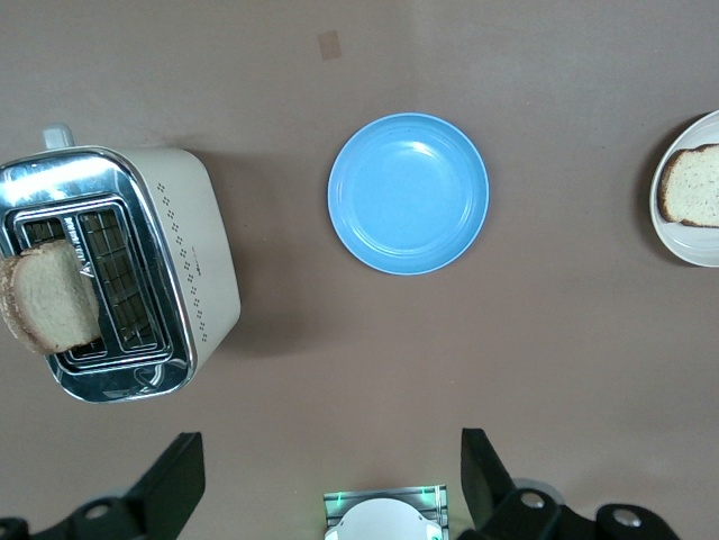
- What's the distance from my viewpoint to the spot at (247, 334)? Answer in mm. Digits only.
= 614
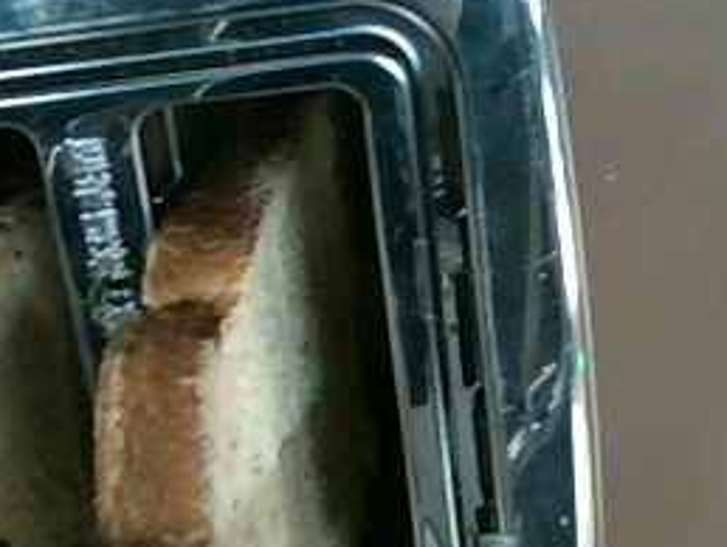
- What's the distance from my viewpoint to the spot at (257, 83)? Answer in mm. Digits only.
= 164
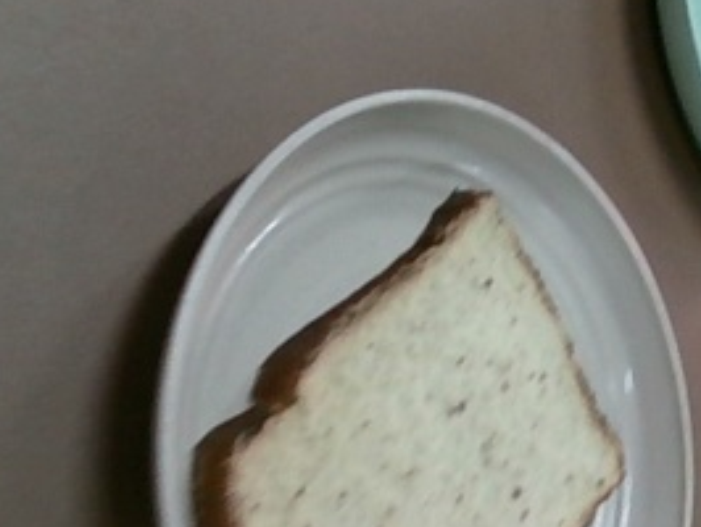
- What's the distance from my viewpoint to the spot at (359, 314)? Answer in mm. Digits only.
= 274
